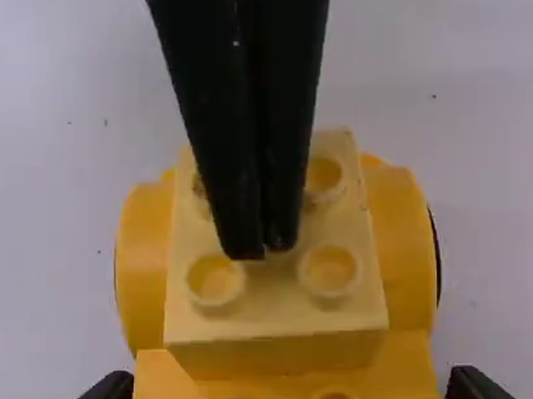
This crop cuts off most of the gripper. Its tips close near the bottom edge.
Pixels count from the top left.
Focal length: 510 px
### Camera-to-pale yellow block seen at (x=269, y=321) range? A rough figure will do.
7 centimeters

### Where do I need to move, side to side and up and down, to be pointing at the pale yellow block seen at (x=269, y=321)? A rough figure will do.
left 0 centimeters / up 3 centimeters

